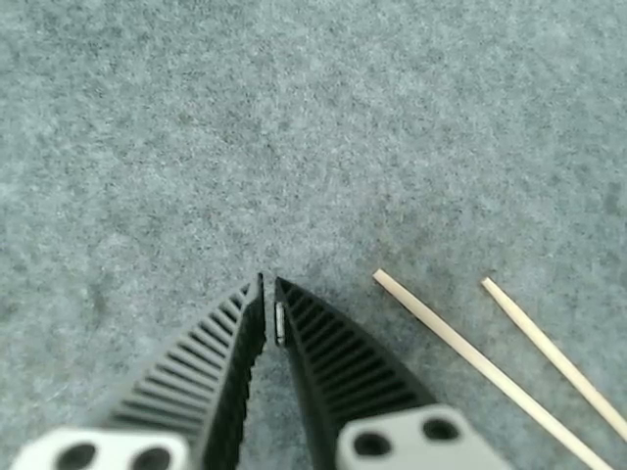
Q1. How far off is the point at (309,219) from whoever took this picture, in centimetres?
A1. 16.9 cm

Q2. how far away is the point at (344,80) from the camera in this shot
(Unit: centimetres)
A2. 18.6 cm

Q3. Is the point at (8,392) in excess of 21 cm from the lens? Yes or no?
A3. no

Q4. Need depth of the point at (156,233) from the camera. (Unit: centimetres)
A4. 15.5 cm

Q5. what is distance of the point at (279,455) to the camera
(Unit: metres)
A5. 0.149 m

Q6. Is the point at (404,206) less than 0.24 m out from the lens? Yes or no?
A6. yes

